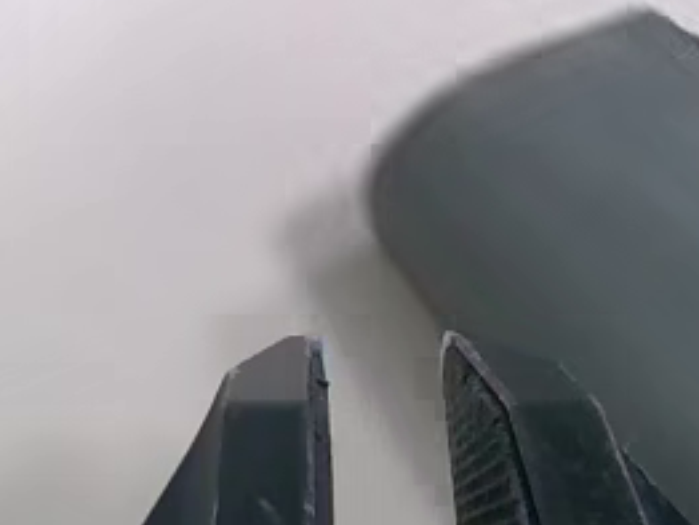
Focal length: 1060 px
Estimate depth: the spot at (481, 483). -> 3.2 inches.
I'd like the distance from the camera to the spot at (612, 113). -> 6.3 inches.
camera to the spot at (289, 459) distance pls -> 2.9 inches.
